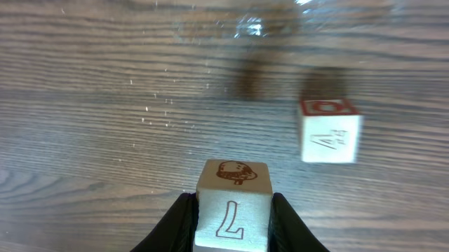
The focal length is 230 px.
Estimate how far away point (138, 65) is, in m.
0.163
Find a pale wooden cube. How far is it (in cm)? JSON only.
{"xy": [331, 119], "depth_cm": 12.2}
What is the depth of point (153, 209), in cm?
22.1
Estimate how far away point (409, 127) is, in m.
0.145
